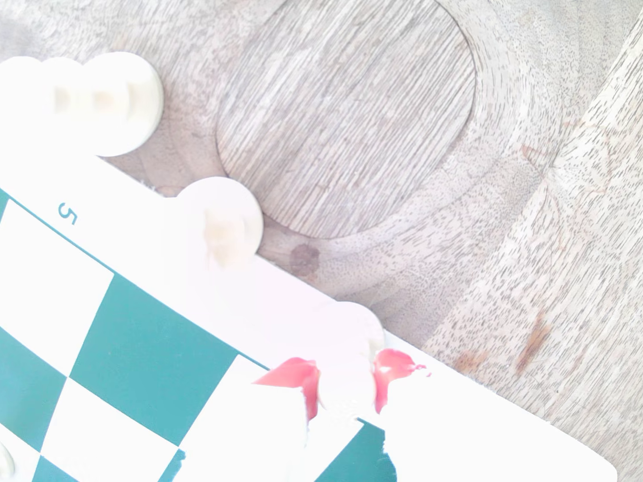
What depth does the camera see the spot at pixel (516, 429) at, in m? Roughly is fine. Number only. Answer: 0.14
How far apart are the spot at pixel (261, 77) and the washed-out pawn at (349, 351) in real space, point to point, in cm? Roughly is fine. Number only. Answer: 7
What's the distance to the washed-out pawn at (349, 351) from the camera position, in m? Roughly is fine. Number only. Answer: 0.12
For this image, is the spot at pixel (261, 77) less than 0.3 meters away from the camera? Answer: yes
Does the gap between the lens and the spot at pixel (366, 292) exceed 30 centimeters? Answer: no
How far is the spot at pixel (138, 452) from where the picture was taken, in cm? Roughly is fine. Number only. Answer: 14
